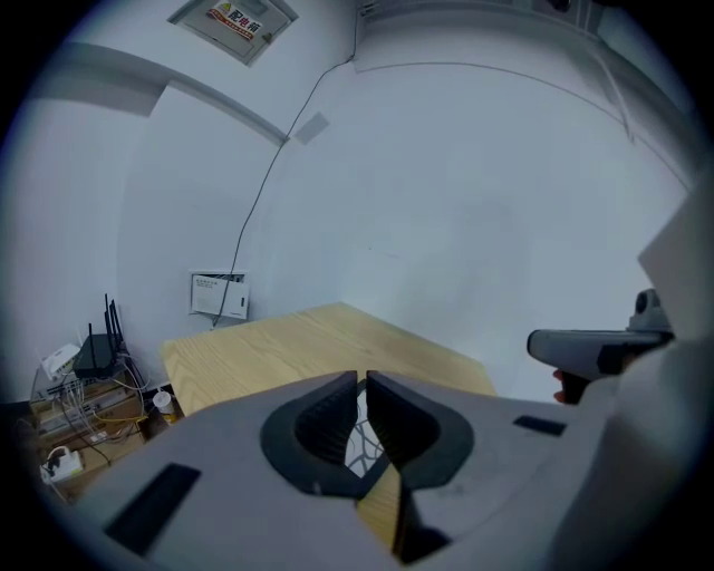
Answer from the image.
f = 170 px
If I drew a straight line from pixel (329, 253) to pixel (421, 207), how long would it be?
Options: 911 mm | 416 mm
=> 416 mm
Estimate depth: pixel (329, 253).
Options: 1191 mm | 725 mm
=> 725 mm
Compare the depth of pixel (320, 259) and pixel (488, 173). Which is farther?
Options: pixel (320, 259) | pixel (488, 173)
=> pixel (320, 259)
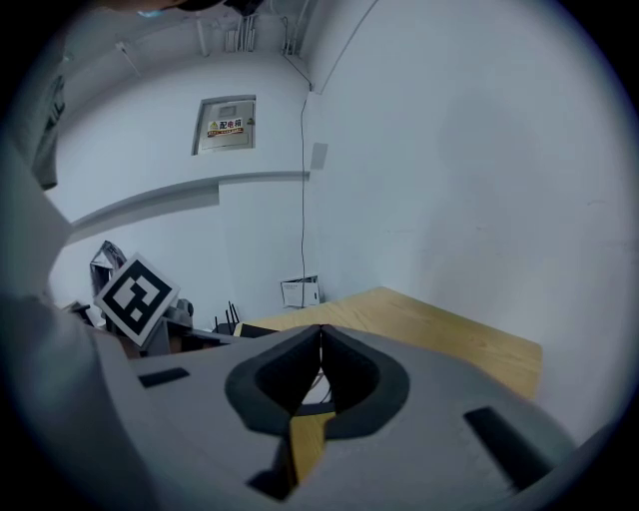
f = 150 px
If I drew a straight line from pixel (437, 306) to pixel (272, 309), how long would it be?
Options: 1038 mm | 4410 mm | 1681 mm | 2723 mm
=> 1038 mm
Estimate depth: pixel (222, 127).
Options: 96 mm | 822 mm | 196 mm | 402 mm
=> 822 mm
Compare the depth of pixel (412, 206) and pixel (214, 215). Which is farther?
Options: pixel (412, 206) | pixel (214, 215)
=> pixel (214, 215)
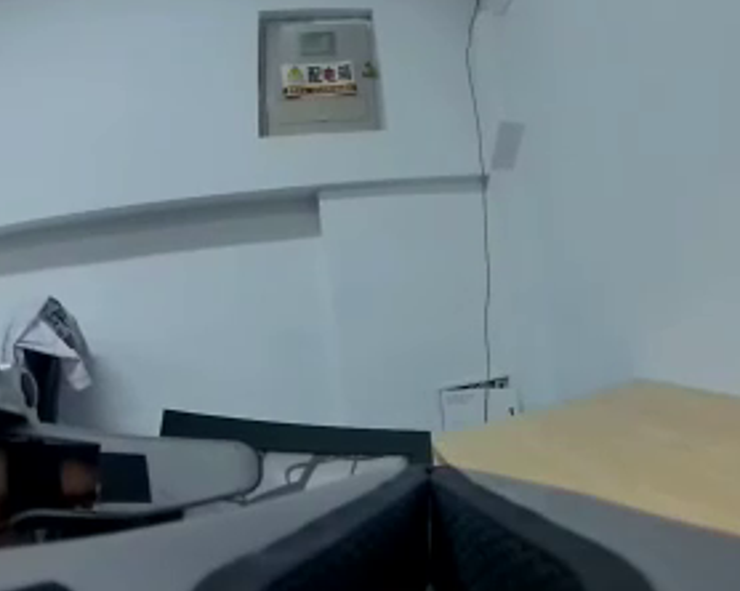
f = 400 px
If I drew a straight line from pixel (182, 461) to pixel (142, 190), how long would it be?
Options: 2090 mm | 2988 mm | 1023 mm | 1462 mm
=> 1462 mm
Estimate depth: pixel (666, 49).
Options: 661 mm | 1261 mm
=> 661 mm
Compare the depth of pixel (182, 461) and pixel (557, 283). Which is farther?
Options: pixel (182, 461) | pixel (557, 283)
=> pixel (557, 283)
